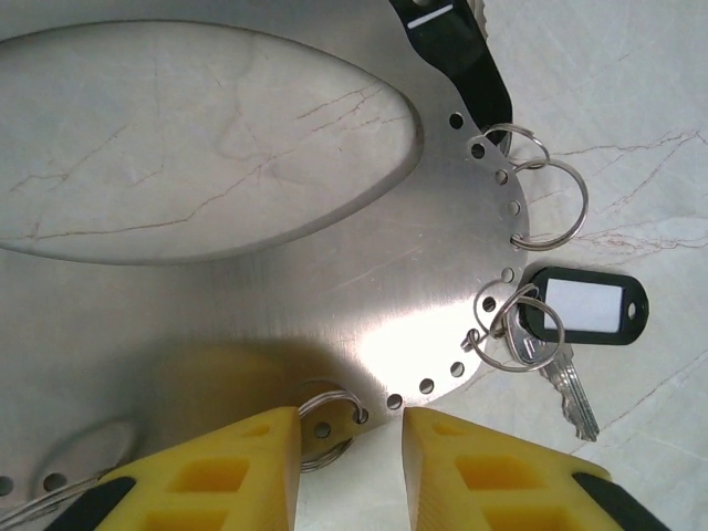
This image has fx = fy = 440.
Prompt: How far off is the table at pixel (665, 133) from whoever took this picture? No need to be exact.
Response: It's 138 millimeters away.

Prompt: Given the spot at (134, 216) and the spot at (652, 50), return the one farther from the camera.
Response: The spot at (652, 50).

Prompt: So is the tagged key at pixel (584, 312) further from the camera than 60 millimeters, would you say? (Y/N)
Response: Y

